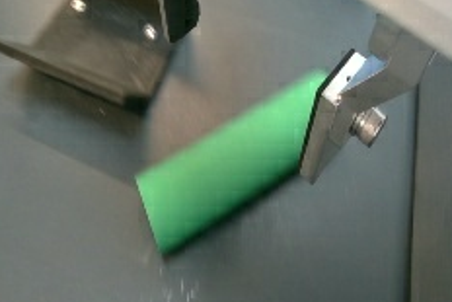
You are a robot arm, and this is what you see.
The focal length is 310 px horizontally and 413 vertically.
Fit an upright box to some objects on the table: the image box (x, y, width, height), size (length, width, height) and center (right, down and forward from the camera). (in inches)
1. green cylinder: [136, 72, 189, 181], [5.7, 1.6, 1.1], [0.6, 0.2, 8.4] in

